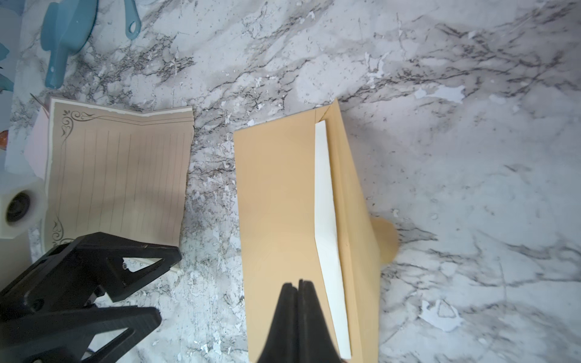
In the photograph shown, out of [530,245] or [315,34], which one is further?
[315,34]

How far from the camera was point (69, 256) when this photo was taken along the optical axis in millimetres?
150

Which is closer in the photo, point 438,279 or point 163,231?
point 438,279

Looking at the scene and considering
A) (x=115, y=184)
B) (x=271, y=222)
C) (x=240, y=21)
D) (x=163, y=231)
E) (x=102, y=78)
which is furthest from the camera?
(x=102, y=78)

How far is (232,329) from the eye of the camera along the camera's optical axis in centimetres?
21.0

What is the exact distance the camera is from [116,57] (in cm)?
31.7

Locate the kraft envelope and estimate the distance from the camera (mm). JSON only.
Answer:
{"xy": [277, 204], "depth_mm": 196}

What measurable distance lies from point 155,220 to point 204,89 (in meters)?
0.17

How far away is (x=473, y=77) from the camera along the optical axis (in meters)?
0.15

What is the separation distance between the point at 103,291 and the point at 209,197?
0.12 metres

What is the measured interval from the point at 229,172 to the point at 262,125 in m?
0.06

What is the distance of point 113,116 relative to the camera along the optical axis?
27.3 centimetres

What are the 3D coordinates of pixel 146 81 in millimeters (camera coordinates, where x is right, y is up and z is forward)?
(-205, 130, 287)

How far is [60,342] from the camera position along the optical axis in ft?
0.34

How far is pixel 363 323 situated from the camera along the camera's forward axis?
159 mm

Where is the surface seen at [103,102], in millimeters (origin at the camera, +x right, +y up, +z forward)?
(-299, 115, 322)

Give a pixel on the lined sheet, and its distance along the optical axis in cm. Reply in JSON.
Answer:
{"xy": [119, 176], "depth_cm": 28.0}

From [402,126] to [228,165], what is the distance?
173 mm

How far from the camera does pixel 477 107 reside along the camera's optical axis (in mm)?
148

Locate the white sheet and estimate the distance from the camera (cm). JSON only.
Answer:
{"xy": [326, 204], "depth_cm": 17.7}

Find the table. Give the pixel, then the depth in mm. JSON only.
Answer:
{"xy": [440, 158], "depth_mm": 154}
